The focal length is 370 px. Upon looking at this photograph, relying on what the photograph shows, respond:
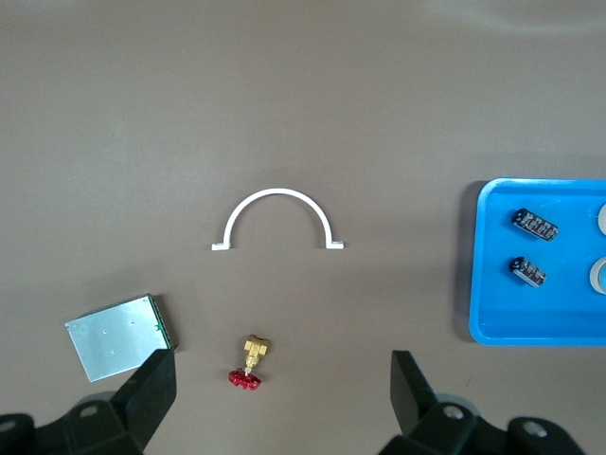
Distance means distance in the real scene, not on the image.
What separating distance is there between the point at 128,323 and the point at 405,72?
22.18 inches

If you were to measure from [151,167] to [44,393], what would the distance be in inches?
15.84

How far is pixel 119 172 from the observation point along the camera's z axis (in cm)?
55.5

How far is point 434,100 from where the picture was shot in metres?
0.564

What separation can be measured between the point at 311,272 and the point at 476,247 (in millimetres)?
257

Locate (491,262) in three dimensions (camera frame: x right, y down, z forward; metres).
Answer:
(0.302, 0.049, 0.592)

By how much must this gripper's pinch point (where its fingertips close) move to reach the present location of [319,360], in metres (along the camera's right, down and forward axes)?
(0.033, 0.148, 0.434)

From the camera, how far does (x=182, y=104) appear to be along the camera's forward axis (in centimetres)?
54.9

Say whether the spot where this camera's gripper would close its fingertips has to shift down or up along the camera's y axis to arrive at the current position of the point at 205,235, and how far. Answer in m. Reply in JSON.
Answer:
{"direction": "up", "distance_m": 0.056}

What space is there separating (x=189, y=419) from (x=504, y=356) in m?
0.533

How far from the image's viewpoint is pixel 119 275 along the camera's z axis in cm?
57.0

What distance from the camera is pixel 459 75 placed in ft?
1.845

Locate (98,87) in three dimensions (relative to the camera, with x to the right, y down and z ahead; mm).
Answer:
(-308, -214, 542)

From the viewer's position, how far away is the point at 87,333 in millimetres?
538

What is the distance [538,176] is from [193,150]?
0.545 m

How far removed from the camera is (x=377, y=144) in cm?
56.7

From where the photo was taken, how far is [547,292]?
60.2cm

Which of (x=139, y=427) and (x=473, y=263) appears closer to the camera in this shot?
(x=139, y=427)

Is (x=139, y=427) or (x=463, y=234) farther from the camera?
(x=463, y=234)

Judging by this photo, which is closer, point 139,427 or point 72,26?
point 139,427

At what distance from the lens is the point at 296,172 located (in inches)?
22.28

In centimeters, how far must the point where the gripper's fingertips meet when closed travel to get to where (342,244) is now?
39.9

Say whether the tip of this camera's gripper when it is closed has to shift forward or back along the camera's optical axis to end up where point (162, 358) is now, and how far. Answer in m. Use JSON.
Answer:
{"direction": "back", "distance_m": 0.026}

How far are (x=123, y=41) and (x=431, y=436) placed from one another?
0.632 meters

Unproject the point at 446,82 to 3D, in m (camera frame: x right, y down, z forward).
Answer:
(0.217, -0.229, 0.563)
